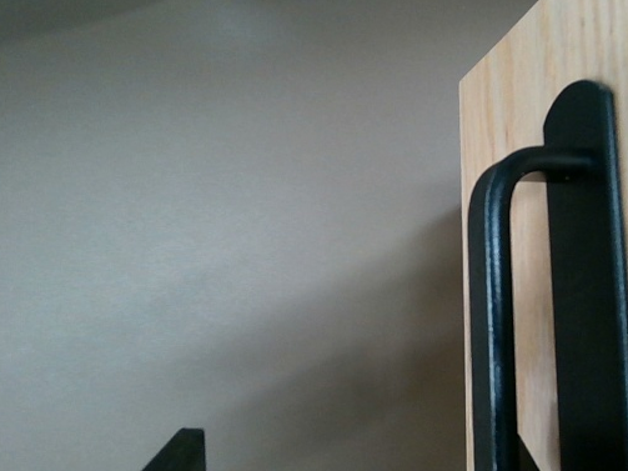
In the wrist camera image, the vertical offset of the handle at pixel (495, 365) from the gripper's pointing line is 36 mm up.
I need to move sideways to line up with the handle at pixel (495, 365), and the move is 39 mm to the right.
The distance between the camera and the handle at pixel (495, 365) comes out to 112 mm.
